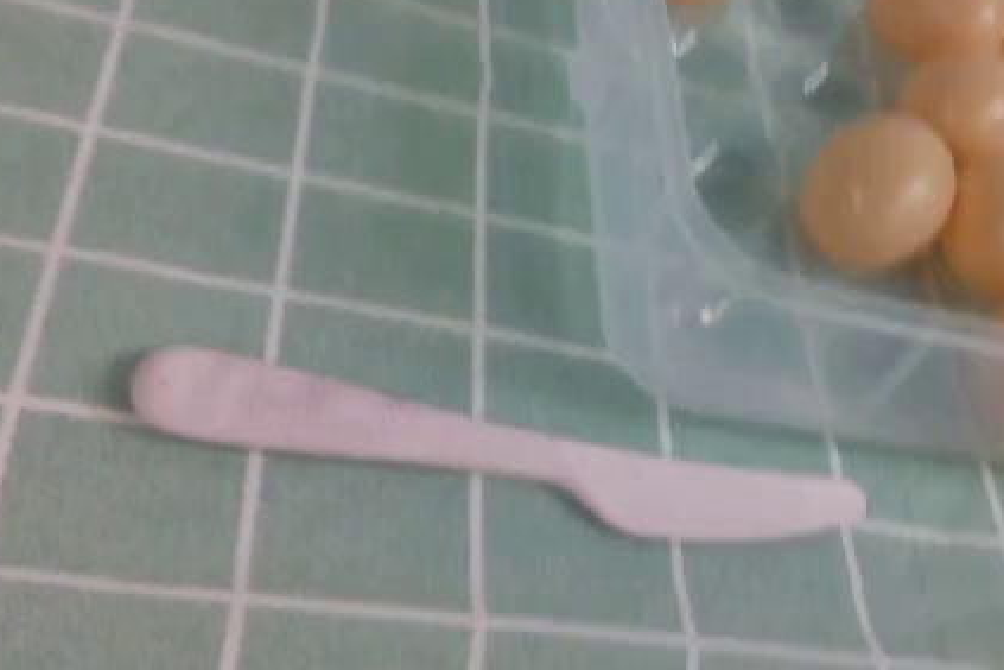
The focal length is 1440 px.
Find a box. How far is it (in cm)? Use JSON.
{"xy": [634, 200], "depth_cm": 35.1}
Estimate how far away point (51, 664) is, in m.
0.264
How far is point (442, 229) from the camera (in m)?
0.368
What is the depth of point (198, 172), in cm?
34.9
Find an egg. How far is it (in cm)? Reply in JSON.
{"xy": [879, 186], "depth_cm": 39.6}
